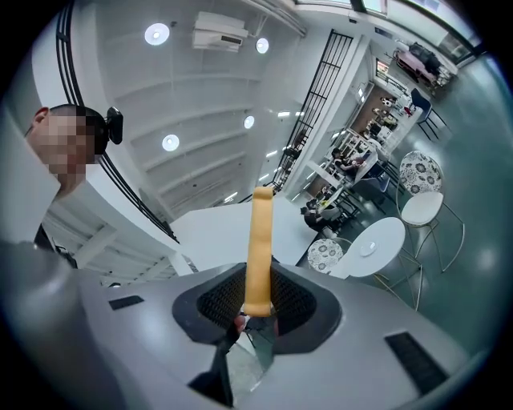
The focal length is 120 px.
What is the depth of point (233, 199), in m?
7.54
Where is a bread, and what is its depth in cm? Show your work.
Pixel: (259, 245)
Edges: (247, 252), (271, 252)
Apparent size = 271 − 247 = 24 px
Physical size ≈ 2.1 cm
Depth = focal length × physical size ÷ apparent size = 120 × 2.1 ÷ 24 = 10.5 cm
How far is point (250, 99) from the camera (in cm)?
419.8
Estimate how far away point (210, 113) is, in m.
3.64
